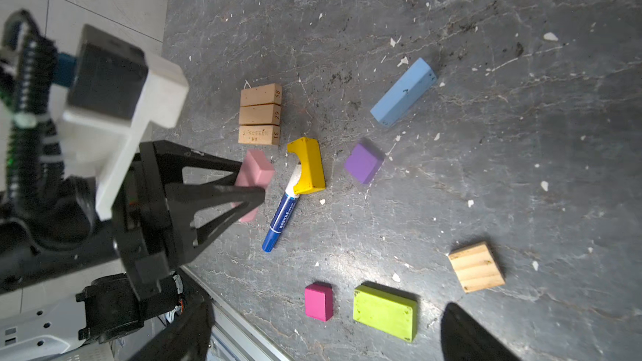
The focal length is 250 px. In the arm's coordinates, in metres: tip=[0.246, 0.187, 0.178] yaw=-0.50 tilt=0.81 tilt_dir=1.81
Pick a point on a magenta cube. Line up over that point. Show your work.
Magenta cube: pixel (317, 293)
Spot straight below the gripper: (426, 244)
Offset right in the image ≈ -0.118 m
Offset up in the image ≈ -0.060 m
Image right, in the arm's axes = (cos(yaw), sin(yaw)) = (cos(-0.50), sin(-0.50)) = (0.878, -0.479)
Image up, in the arm's axes = (-sin(yaw), cos(yaw)) = (0.479, 0.878)
Move = offset right × image right + offset up × image up = -0.118 × (0.878, -0.479) + (-0.060) × (0.479, 0.878) = (-0.132, 0.004) m
Target = tip + move = (0.246, 0.187) + (-0.132, 0.004) = (0.114, 0.191) m
Distance to move = √((-0.132)² + 0.004²) = 0.132 m
Lined up to begin with (within 0.02 m)? 0.132 ≥ 0.02, so no
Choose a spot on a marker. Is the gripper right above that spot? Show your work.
Marker: pixel (288, 203)
Spot straight below the gripper: (426, 244)
Offset right in the image ≈ -0.160 m
Offset up in the image ≈ 0.036 m
Image right, in the arm's axes = (cos(yaw), sin(yaw)) = (cos(-0.50), sin(-0.50)) = (0.878, -0.479)
Image up, in the arm's axes = (-sin(yaw), cos(yaw)) = (0.479, 0.878)
Move = offset right × image right + offset up × image up = -0.160 × (0.878, -0.479) + 0.036 × (0.479, 0.878) = (-0.123, 0.108) m
Target = tip + move = (0.246, 0.187) + (-0.123, 0.108) = (0.123, 0.295) m
Distance to move = √((-0.123)² + 0.108²) = 0.164 m
Lined up (within 0.02 m)? 0.164 ≥ 0.02, so no
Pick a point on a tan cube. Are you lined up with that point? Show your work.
Tan cube: pixel (266, 94)
Spot straight below the gripper: (426, 244)
Offset right in the image ≈ -0.200 m
Offset up in the image ≈ 0.177 m
Image right, in the arm's axes = (cos(yaw), sin(yaw)) = (cos(-0.50), sin(-0.50)) = (0.878, -0.479)
Image up, in the arm's axes = (-sin(yaw), cos(yaw)) = (0.479, 0.878)
Move = offset right × image right + offset up × image up = -0.200 × (0.878, -0.479) + 0.177 × (0.479, 0.878) = (-0.091, 0.251) m
Target = tip + move = (0.246, 0.187) + (-0.091, 0.251) = (0.155, 0.438) m
Distance to move = √((-0.091)² + 0.251²) = 0.267 m
Lined up (within 0.02 m)? 0.267 ≥ 0.02, so no
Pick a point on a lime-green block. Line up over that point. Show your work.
Lime-green block: pixel (386, 311)
Spot straight below the gripper: (426, 244)
Offset right in the image ≈ -0.036 m
Offset up in the image ≈ -0.061 m
Image right, in the arm's axes = (cos(yaw), sin(yaw)) = (cos(-0.50), sin(-0.50)) = (0.878, -0.479)
Image up, in the arm's axes = (-sin(yaw), cos(yaw)) = (0.479, 0.878)
Move = offset right × image right + offset up × image up = -0.036 × (0.878, -0.479) + (-0.061) × (0.479, 0.878) = (-0.061, -0.036) m
Target = tip + move = (0.246, 0.187) + (-0.061, -0.036) = (0.185, 0.151) m
Distance to move = √((-0.061)² + (-0.036)²) = 0.071 m
Lined up to begin with (within 0.02 m)? 0.071 ≥ 0.02, so no
